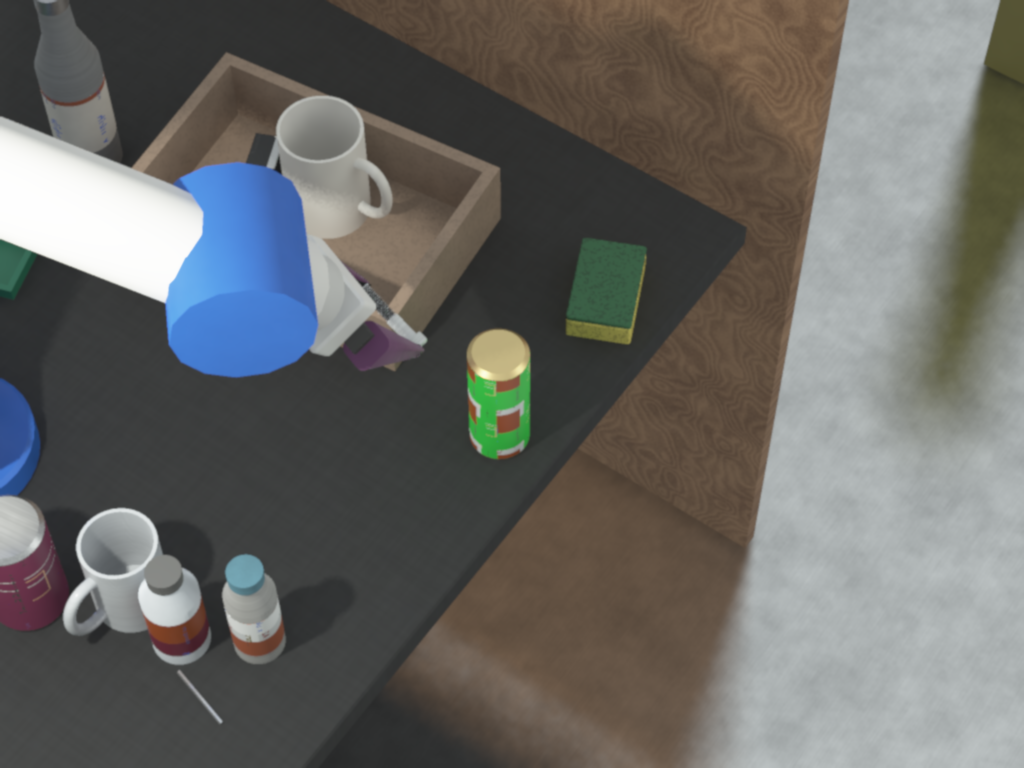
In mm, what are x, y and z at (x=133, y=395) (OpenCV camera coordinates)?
(-342, 10, 1981)

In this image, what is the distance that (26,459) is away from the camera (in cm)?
190.8

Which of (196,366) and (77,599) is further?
(77,599)

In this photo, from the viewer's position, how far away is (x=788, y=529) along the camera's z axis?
2.782 meters

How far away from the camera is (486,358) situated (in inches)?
72.42

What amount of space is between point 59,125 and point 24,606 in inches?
19.35

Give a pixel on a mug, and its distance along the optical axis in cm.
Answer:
(333,180), 200.4 cm

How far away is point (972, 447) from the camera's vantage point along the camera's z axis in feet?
9.345

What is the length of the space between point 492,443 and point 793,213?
1.551 feet

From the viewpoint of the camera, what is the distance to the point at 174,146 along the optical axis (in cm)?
206.3

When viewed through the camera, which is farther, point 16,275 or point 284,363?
point 16,275

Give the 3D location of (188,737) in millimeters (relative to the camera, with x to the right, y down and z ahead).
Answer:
(-265, 290, 1796)

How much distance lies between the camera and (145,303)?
6.683ft

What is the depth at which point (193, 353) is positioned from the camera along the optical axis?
1.598 meters

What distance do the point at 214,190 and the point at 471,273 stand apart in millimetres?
495

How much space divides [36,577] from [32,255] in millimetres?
395

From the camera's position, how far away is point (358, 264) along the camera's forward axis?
2.057m

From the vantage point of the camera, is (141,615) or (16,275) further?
(16,275)
